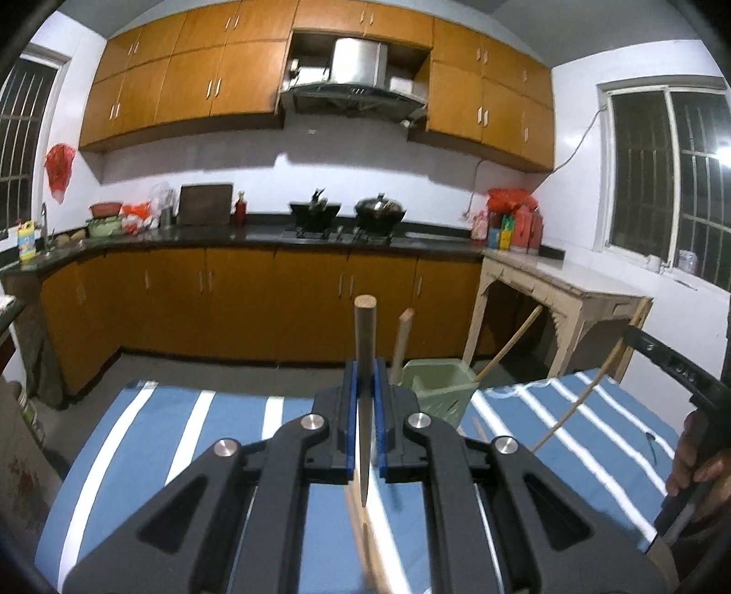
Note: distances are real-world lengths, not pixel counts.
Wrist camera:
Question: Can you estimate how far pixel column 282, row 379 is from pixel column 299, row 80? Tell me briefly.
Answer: Somewhere around 2.00 m.

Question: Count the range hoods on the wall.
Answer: There is one range hood.

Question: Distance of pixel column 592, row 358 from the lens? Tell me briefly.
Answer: Depth: 1.42 m.

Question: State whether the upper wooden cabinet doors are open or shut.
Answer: The upper wooden cabinet doors are shut.

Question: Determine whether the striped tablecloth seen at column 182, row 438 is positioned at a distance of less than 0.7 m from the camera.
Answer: Yes

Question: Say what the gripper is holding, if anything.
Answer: The gripper is holding an upright wooden stick between its jaws.

